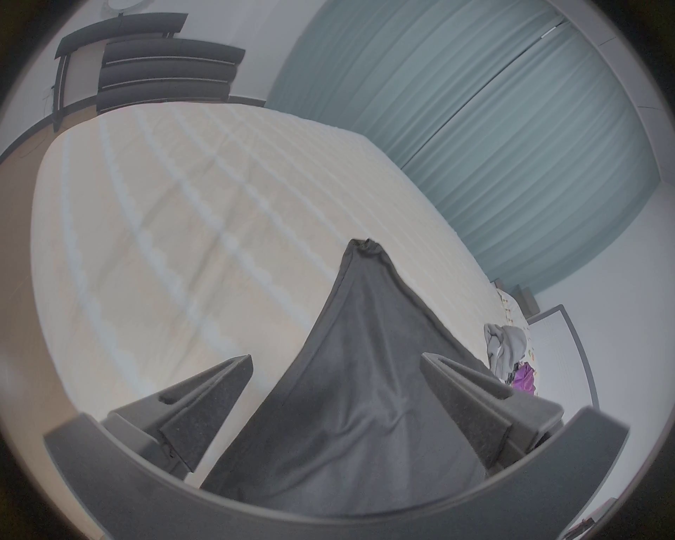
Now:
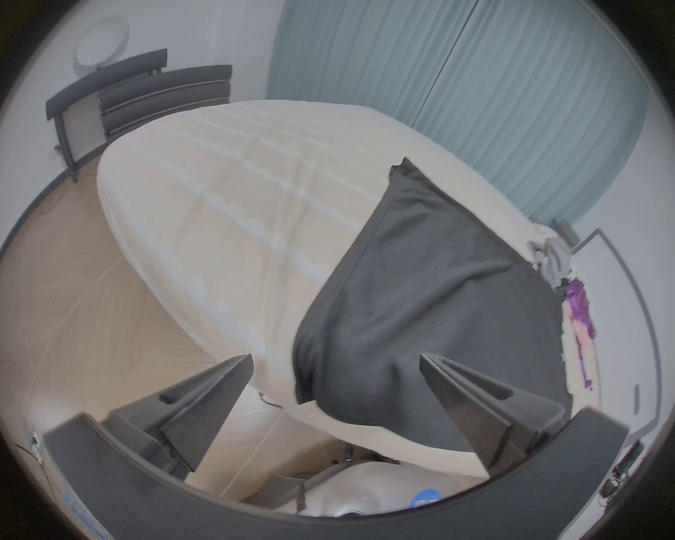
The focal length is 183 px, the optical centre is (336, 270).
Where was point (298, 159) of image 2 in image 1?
[216, 229]
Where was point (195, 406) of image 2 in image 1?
on the gripper
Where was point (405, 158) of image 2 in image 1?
[370, 239]
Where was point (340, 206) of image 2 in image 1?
[241, 333]
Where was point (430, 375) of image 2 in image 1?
on the gripper
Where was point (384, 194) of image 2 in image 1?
[319, 301]
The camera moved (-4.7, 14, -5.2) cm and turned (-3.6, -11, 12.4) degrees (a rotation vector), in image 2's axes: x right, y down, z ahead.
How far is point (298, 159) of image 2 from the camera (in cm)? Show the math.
Match in image 1: (216, 229)
Lens distortion: too large to triangulate
Estimated depth ≈ 25.3 cm
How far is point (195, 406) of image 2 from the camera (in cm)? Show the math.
Match in image 1: it moves with the camera, so can't triangulate
Estimated depth ≈ 4.3 cm
